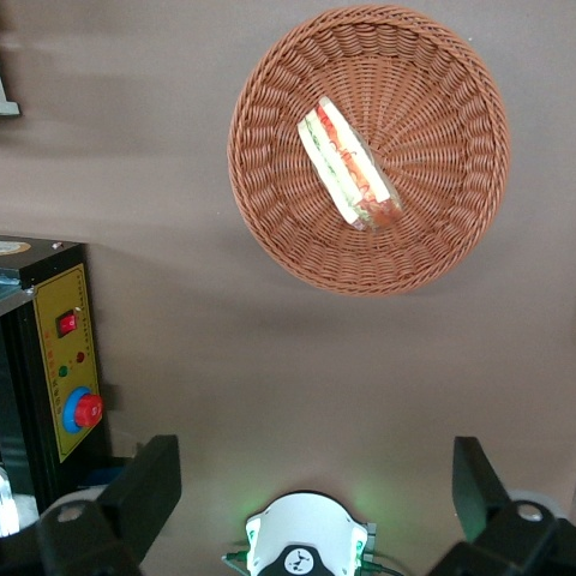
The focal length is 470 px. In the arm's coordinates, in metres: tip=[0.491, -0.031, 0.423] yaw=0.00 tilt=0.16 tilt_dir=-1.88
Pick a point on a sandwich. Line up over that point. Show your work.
Sandwich: at (348, 167)
Going straight down, the gripper lands at: (358, 229)
Gap right in the image ≈ -0.006 m
Gap up in the image ≈ 0.077 m
Image right, in the arm's axes = (cos(yaw), sin(yaw)) = (cos(0.00), sin(0.00)) = (1.000, 0.000)
Image up, in the arm's axes = (-sin(yaw), cos(yaw)) = (0.000, 1.000)
Move = gap right × image right + gap up × image up = -0.006 × (1.000, 0.000) + 0.077 × (0.000, 1.000) = (-0.006, 0.077) m
New position = tip + move = (0.491, -0.031) + (-0.006, 0.077) = (0.485, 0.046) m
Length of the move = √((-0.006)² + 0.077²) = 0.077 m
Lined up to begin with (within 0.02 m)? 0.077 ≥ 0.02, so no
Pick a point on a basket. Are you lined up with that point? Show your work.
Basket: at (447, 227)
Going straight down, the gripper lands at: (358, 229)
Gap right in the image ≈ 0.101 m
Gap up in the image ≈ 0.006 m
Image right, in the arm's axes = (cos(yaw), sin(yaw)) = (cos(0.00), sin(0.00)) = (1.000, 0.000)
Image up, in the arm's axes = (-sin(yaw), cos(yaw)) = (0.000, 1.000)
Move = gap right × image right + gap up × image up = 0.101 × (1.000, 0.000) + 0.006 × (0.000, 1.000) = (0.101, 0.006) m
New position = tip + move = (0.491, -0.031) + (0.101, 0.006) = (0.592, -0.025) m
Length of the move = √(0.101² + 0.006²) = 0.101 m
Lined up (within 0.02 m)? 0.101 ≥ 0.02, so no
